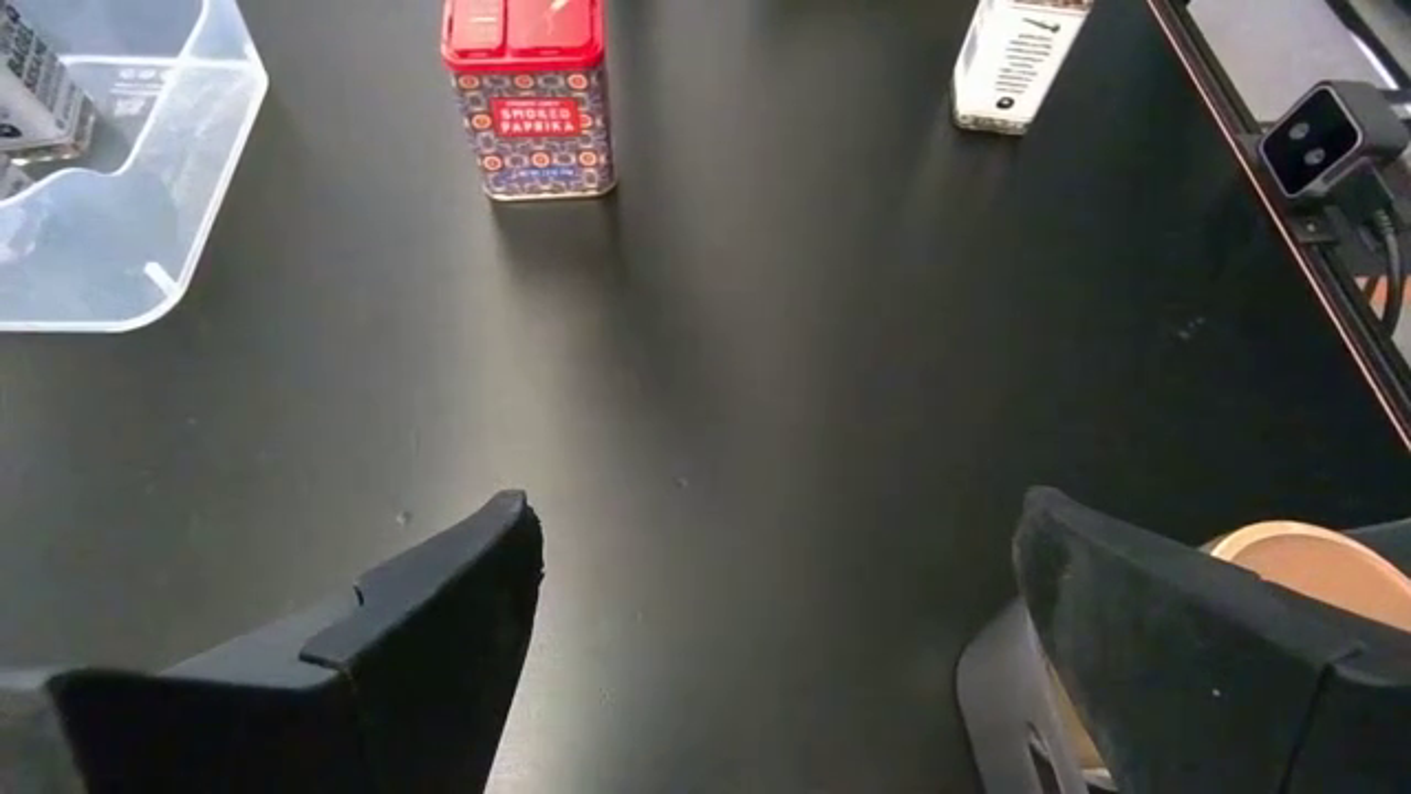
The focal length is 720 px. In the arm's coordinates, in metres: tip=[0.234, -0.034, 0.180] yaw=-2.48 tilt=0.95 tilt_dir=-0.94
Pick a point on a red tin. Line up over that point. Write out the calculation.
Red tin: at (525, 100)
Going straight down, the gripper lands at: (725, 730)
Offset right in the picture: about -0.086 m
Offset up in the picture: about 0.236 m
Picture right, in the arm's axes = (cos(yaw), sin(yaw)) = (cos(-2.48), sin(-2.48)) = (-0.789, -0.614)
Picture up, in the arm's axes = (-sin(yaw), cos(yaw)) = (0.614, -0.789)
Move = offset right * picture right + offset up * picture up = -0.086 * (-0.789, -0.614) + 0.236 * (0.614, -0.789) = (0.213, -0.133) m
New position = tip + move = (0.234, -0.034) + (0.213, -0.133) = (0.447, -0.167) m
Length of the move = sqrt(0.213^2 + (-0.133)^2) = 0.251 m
Lined up before moving (within 0.02 m)? 0.251 >= 0.02, so no
